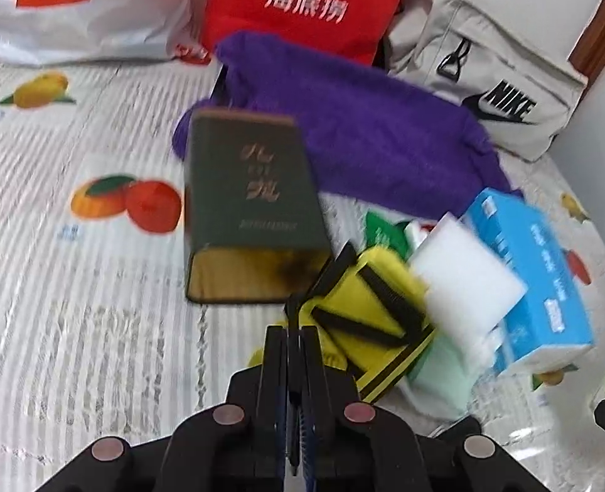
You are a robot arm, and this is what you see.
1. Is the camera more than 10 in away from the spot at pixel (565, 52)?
yes
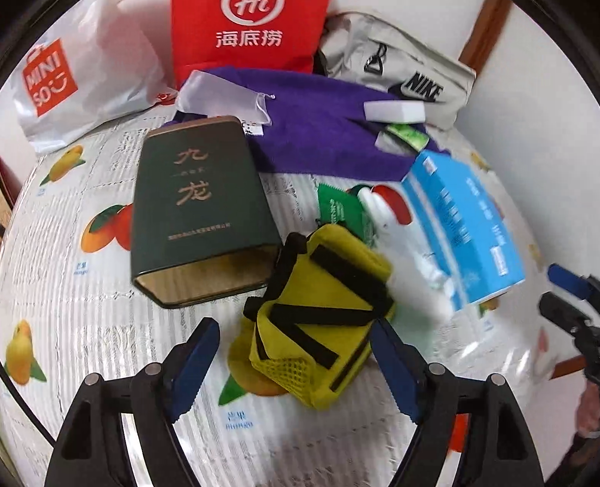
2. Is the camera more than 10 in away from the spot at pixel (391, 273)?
no
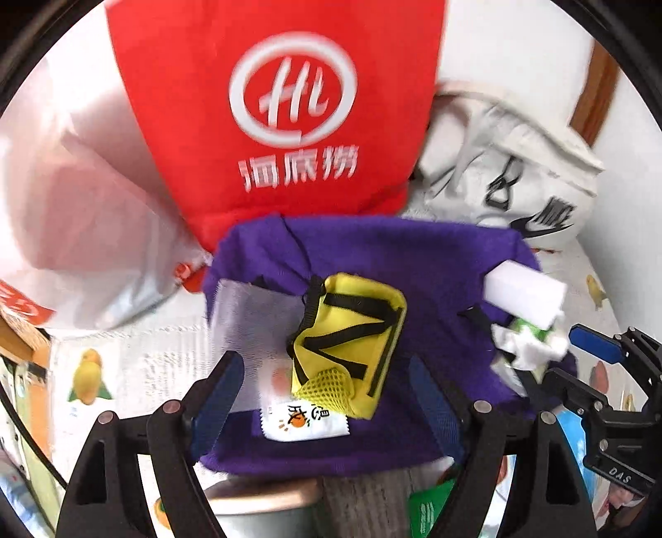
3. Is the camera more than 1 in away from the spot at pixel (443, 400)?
yes
